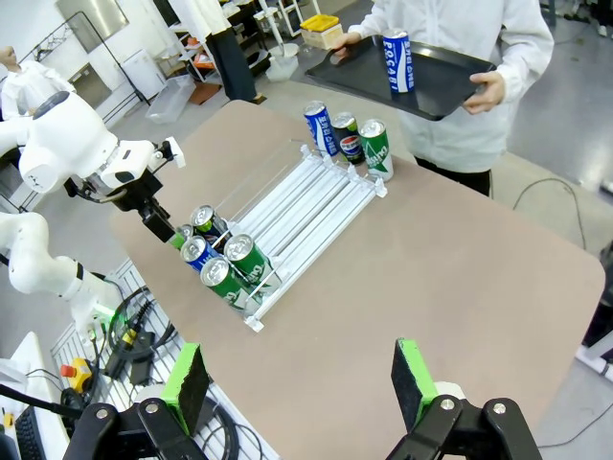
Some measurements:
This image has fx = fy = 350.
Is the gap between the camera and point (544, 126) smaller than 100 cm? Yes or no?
no
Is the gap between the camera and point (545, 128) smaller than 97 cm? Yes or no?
no
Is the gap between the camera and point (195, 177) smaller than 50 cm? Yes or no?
no
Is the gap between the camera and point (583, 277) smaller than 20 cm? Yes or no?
no
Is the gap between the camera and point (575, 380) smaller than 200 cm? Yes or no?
yes
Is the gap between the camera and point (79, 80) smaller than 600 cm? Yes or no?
yes
